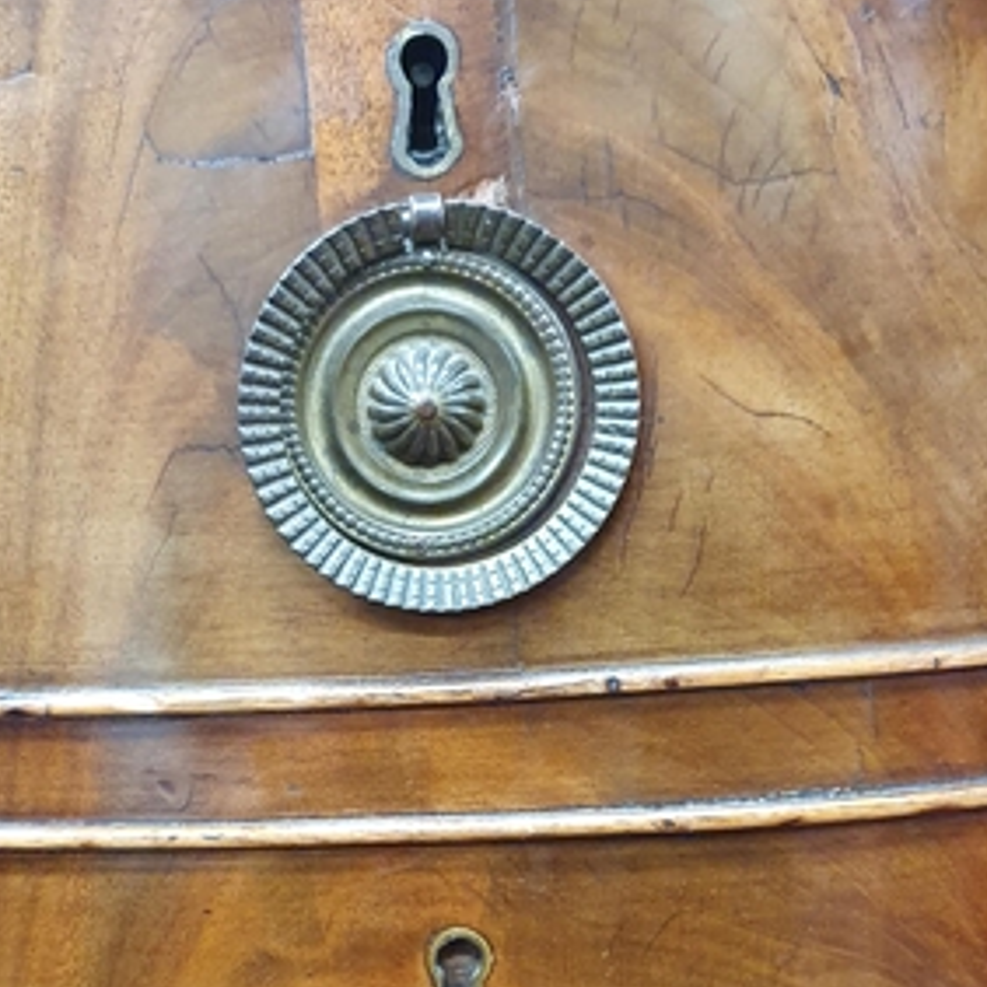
How wide do my fingers need to spread to hold the brass hardware at (439, 404)? Use cm.
6 cm

The keyhole opening at (425, 99): how long? Use cm.
2 cm

